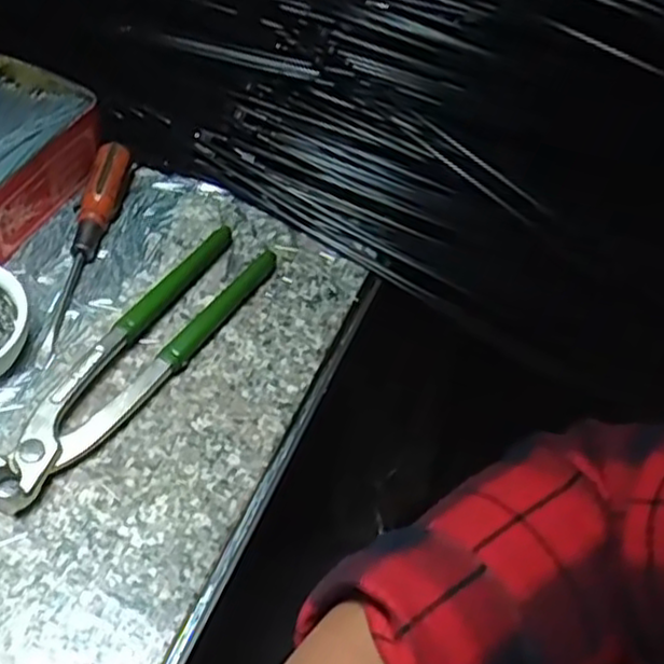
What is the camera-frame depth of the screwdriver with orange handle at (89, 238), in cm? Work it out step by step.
Edges: (119, 143), (46, 363)
Physical size across the view ≈ 12.8 cm
Size in pixels = √((119 − 46)² + (363 − 143)²) = 232 px
Focal length ≈ 770 px
Distance from the camera = focal length × physical size / size in pixels = 770 × 12.8 / 232 = 42.5 cm
